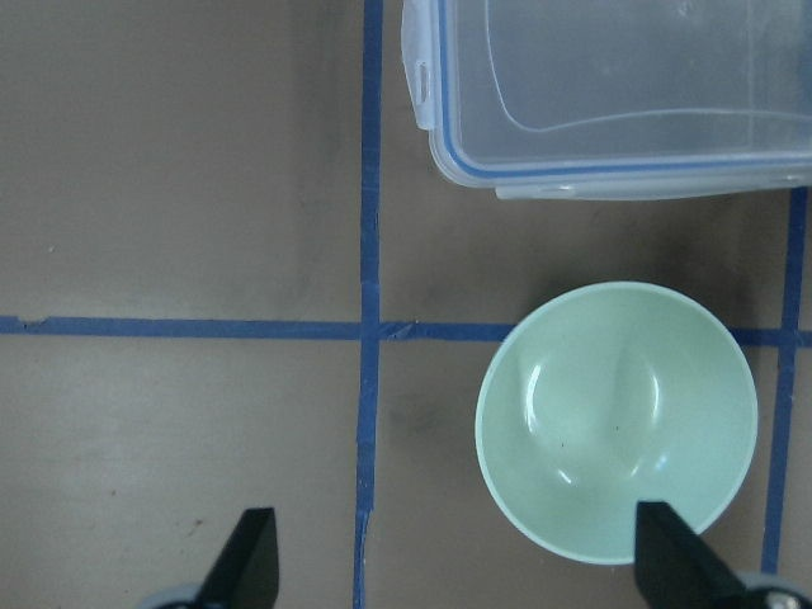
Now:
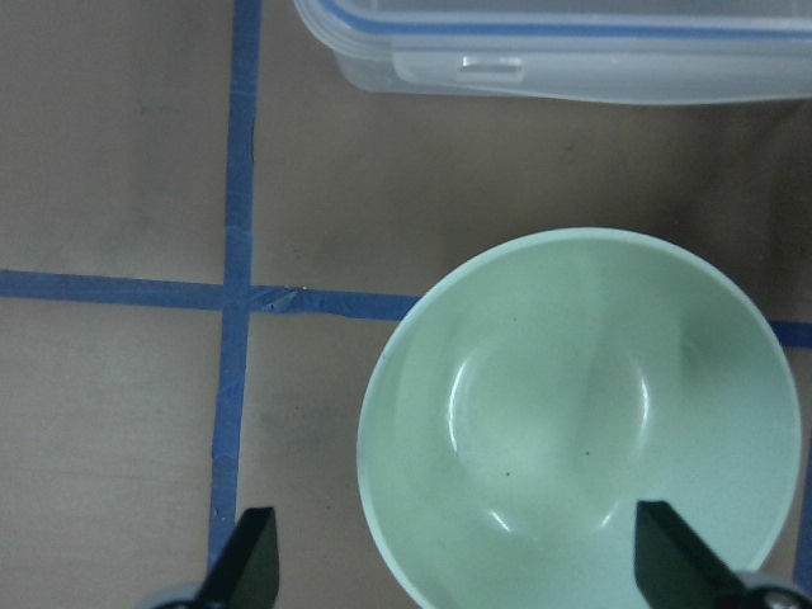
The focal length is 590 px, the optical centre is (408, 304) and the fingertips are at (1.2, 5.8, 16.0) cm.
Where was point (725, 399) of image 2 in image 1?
[709, 387]
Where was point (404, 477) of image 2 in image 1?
[498, 449]
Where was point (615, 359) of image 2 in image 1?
[635, 362]
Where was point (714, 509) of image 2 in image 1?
[705, 460]
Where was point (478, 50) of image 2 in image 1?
[548, 183]
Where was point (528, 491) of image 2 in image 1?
[577, 456]
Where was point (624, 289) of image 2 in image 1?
[640, 316]
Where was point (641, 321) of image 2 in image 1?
[651, 336]
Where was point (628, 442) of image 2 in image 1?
[645, 418]
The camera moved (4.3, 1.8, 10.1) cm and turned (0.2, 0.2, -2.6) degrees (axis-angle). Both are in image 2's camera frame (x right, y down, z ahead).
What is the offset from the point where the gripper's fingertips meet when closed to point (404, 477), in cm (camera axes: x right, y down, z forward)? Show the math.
In image 1: (498, 449)
Lens distortion: small
With the camera's turn undone = (498, 449) rotated by (-0.2, -0.2, 2.6) degrees = (489, 455)
Shift in x = 489 − 404 = 85 px
Pixels from centre = 489 − 408 = 81 px
Depth = (focal length × move right − pixels from centre × move ahead) / shift = (590 × 4.3 − 81 × 10.1) / 85 = (2537 − 818.1) / 85 = 1718.9 / 85 = 20.2 cm
Right of the camera = (x − centre x) × depth / focal length = (404 − 408) × 20.2 / 590 = -0.1 cm
Down from the camera = (y − centre y) × depth / focal length = (477 − 304) × 20.2 / 590 = 5.9 cm
Offset = (right, down, depth) − fingertips = (-0.1, 5.9, 20.2) − (1.2, 5.8, 16.0) = (-1.3, 0.1, 4.2) cm
Between the fingers? no
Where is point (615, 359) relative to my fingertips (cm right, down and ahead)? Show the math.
In image 1: (635, 362)
Lens distortion: small, but the point shifts too little to triangulate reliably
Depth by eye ≈ 22.5 cm
Right of the camera = (x − centre x) × depth / focal length = (615 − 408) × 22.5 / 590 = 7.9 cm
Down from the camera = (y − centre y) × depth / focal length = (359 − 304) × 22.5 / 590 = 2.1 cm
Offset = (right, down, depth) − fingertips = (7.9, 2.1, 22.5) − (1.2, 5.8, 16.0) = (6.7, -3.7, 6.5) cm
Between the fingers? no
